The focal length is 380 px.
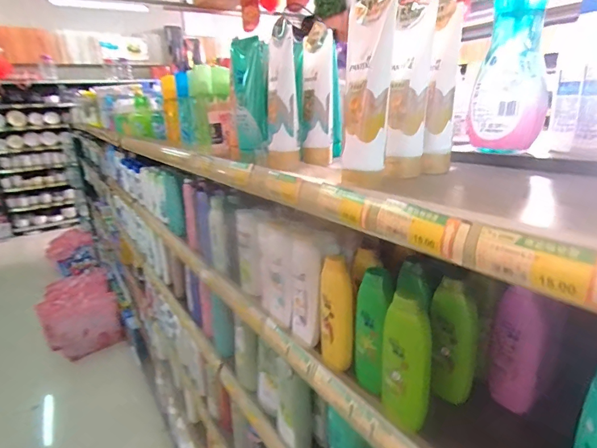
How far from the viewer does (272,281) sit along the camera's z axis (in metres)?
0.651

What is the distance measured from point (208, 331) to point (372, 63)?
0.946 m

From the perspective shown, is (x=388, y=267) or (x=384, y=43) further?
(x=388, y=267)

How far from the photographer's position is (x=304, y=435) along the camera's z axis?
0.716 meters

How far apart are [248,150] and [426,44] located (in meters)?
0.310

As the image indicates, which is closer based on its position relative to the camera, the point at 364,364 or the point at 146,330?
the point at 364,364

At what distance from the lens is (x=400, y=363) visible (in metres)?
0.422

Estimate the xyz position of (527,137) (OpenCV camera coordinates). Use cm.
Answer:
(31.9, -11.9, 53.0)

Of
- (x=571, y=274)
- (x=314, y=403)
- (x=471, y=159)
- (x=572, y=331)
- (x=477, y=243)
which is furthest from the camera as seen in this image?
(x=314, y=403)

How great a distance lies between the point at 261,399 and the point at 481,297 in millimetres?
551

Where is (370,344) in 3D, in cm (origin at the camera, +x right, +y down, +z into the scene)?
(9.2, 15.3, 48.5)

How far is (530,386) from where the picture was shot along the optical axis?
441 mm

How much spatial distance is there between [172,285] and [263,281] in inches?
32.44

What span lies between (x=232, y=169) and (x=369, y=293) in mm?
334

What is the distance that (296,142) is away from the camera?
0.570 m

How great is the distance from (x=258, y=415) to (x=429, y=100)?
30.08 inches

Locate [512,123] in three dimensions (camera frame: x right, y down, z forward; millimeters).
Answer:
(294, -139, 526)

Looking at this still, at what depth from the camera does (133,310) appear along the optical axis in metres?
2.488

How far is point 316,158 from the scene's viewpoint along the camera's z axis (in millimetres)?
606

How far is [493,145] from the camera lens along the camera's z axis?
1.801 ft

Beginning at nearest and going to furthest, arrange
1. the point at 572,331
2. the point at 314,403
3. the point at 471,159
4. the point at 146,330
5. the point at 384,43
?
1. the point at 384,43
2. the point at 572,331
3. the point at 471,159
4. the point at 314,403
5. the point at 146,330

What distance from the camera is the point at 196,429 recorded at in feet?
4.961

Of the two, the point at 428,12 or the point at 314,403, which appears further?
the point at 314,403
